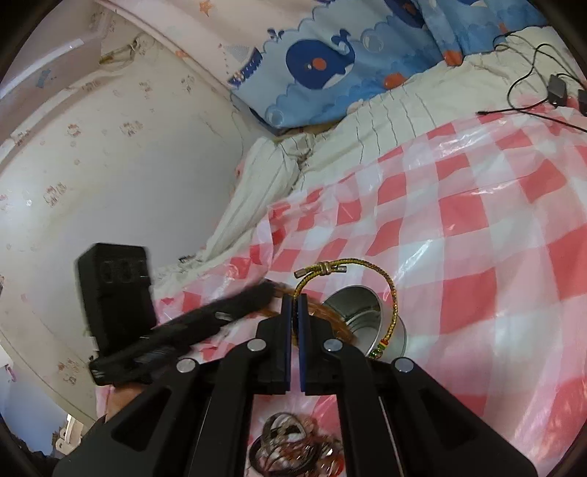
In camera coordinates, the point at <220, 141> has a depth of 42.9 inches.
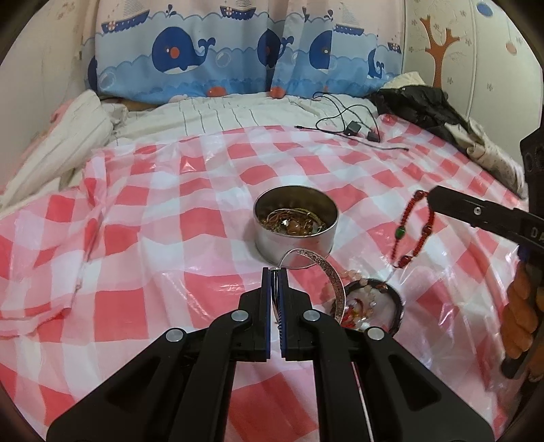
In camera coordinates, the point at <119, 89> has a depth of 21.7 inches.
